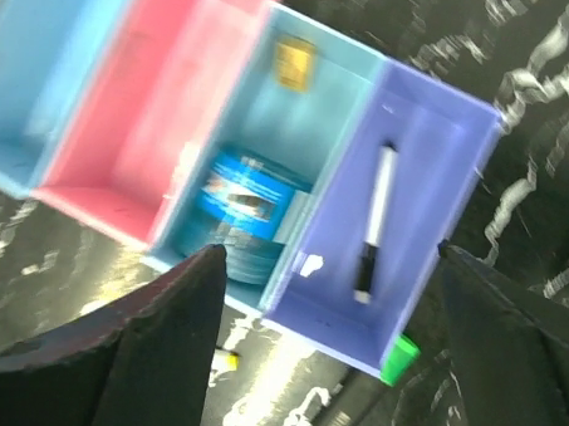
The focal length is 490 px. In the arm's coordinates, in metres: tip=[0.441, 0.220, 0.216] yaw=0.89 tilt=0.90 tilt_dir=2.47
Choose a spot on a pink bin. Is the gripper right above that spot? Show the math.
Pink bin: pixel (181, 49)
Spot straight below the gripper: (338, 229)
Gap right in the image ~ -0.109 m
Gap up in the image ~ 0.129 m
Image right, in the arm's axes = (cos(yaw), sin(yaw)) = (cos(0.89), sin(0.89)) = (0.629, 0.777)
Image up, in the arm's axes = (-sin(yaw), cos(yaw)) = (-0.777, 0.629)
Move = gap right * image right + gap up * image up = -0.109 * (0.629, 0.777) + 0.129 * (-0.777, 0.629) = (-0.169, -0.004) m
New position = tip + move = (0.441, 0.220) + (-0.169, -0.004) = (0.272, 0.216) m
Length of the move = sqrt((-0.169)**2 + (-0.004)**2) = 0.169 m
Lined up (within 0.02 m)? 0.169 >= 0.02, so no
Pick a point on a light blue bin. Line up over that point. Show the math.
Light blue bin: pixel (30, 58)
Spot straight below the gripper: (338, 229)
Gap right in the image ~ -0.202 m
Gap up in the image ~ 0.117 m
Image right, in the arm's axes = (cos(yaw), sin(yaw)) = (cos(0.89), sin(0.89)) = (0.629, 0.777)
Image up, in the arm's axes = (-sin(yaw), cos(yaw)) = (-0.777, 0.629)
Move = gap right * image right + gap up * image up = -0.202 * (0.629, 0.777) + 0.117 * (-0.777, 0.629) = (-0.218, -0.083) m
New position = tip + move = (0.441, 0.220) + (-0.218, -0.083) = (0.223, 0.137) m
Length of the move = sqrt((-0.218)**2 + (-0.083)**2) = 0.233 m
Already lined up (within 0.02 m)? 0.233 >= 0.02, so no
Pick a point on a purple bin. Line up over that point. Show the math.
Purple bin: pixel (444, 131)
Spot straight below the gripper: (338, 229)
Gap right in the image ~ 0.075 m
Gap up in the image ~ 0.067 m
Image right, in the arm's axes = (cos(yaw), sin(yaw)) = (cos(0.89), sin(0.89)) = (0.629, 0.777)
Image up, in the arm's axes = (-sin(yaw), cos(yaw)) = (-0.777, 0.629)
Move = gap right * image right + gap up * image up = 0.075 * (0.629, 0.777) + 0.067 * (-0.777, 0.629) = (-0.005, 0.100) m
New position = tip + move = (0.441, 0.220) + (-0.005, 0.100) = (0.436, 0.320) m
Length of the move = sqrt((-0.005)**2 + 0.100**2) = 0.100 m
Already lined up (within 0.02 m)? 0.100 >= 0.02, so no
